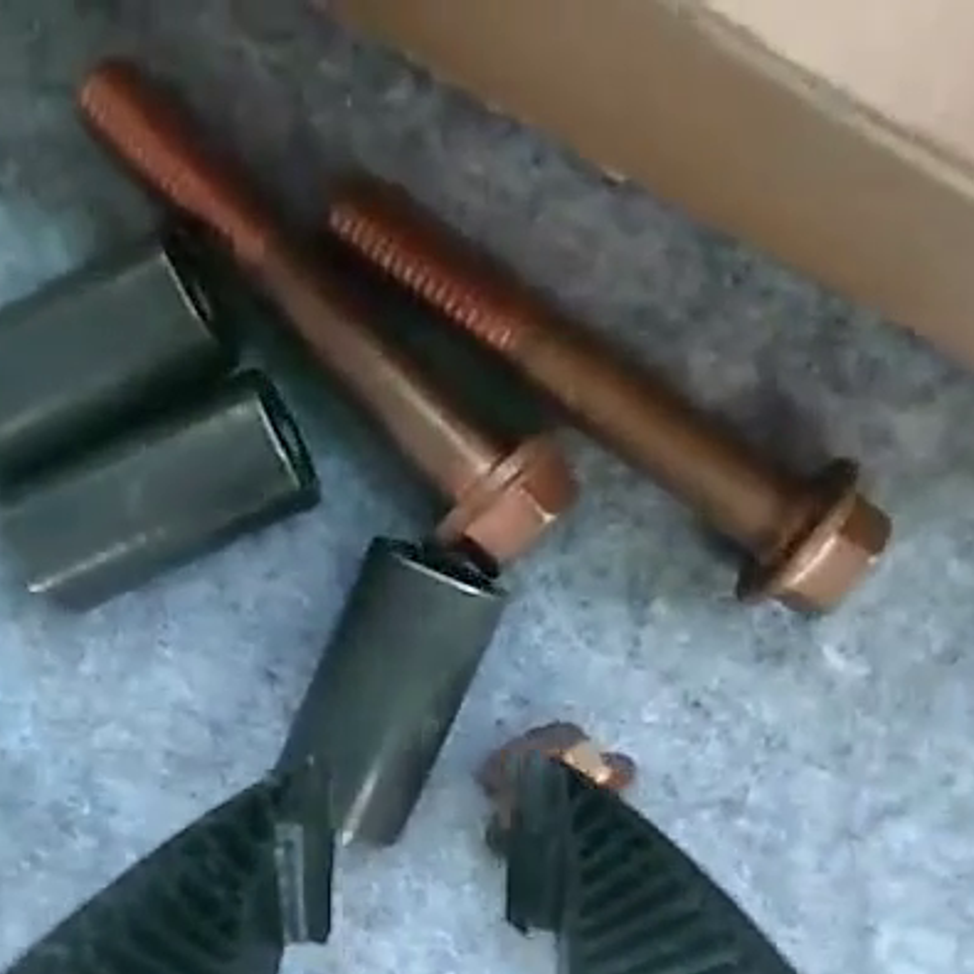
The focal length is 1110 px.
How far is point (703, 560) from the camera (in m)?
0.143
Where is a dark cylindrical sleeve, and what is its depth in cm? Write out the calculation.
Location: (393, 679)
Edges: (322, 659), (455, 717)
Size in the image = sqrt((455 - 322)^2 + (717 - 659)^2) = 145 px
Real size: about 1.8 cm
Distance = focal length * real size / size in the image = 1110 * 1.8 / 145 = 13.8 cm
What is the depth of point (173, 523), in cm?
13.2
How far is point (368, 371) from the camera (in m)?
0.135
